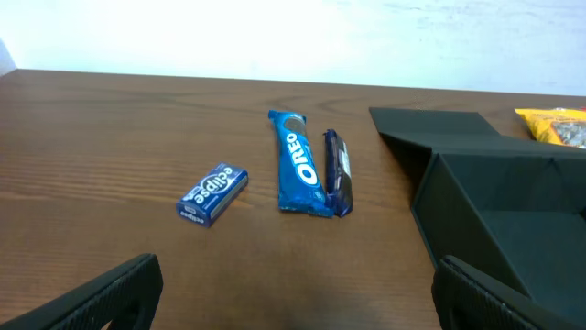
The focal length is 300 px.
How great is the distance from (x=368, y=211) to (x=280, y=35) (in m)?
0.408

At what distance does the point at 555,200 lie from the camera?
322 millimetres

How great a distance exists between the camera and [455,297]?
0.272ft

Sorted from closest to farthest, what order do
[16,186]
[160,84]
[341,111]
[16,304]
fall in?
[16,304] < [16,186] < [341,111] < [160,84]

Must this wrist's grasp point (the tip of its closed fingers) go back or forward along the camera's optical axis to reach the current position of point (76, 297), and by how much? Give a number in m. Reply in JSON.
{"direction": "back", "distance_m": 0.030}

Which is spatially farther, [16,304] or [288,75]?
[288,75]

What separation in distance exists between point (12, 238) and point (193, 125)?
9.69 inches

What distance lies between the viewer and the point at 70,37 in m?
0.572

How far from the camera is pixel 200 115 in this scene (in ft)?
1.570

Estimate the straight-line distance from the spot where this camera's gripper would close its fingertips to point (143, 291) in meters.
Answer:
0.045

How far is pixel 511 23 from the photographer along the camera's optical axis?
1.877ft

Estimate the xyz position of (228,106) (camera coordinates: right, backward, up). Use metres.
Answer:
(-0.114, -0.506, 0.100)

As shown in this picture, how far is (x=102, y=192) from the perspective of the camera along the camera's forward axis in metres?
0.331

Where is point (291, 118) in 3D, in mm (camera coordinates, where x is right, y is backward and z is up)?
(-5, -395, 62)

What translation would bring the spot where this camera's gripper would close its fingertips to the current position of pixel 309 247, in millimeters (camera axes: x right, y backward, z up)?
(15, -194, -45)

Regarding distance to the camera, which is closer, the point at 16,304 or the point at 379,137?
the point at 16,304

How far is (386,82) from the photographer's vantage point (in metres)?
0.632

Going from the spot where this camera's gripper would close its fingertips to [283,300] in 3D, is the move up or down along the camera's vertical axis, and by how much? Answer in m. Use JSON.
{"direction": "down", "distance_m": 0.078}

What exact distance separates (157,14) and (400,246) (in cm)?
57.5

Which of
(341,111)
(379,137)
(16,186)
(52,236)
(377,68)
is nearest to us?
(52,236)

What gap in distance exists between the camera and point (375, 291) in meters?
0.256

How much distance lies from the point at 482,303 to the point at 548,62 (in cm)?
76.8

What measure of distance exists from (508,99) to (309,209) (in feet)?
1.743

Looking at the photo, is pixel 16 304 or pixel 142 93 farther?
pixel 142 93

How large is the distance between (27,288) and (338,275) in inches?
10.25

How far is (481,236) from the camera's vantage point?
221mm

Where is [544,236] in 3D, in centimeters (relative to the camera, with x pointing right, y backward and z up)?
(26.3, -31.1, -7.4)
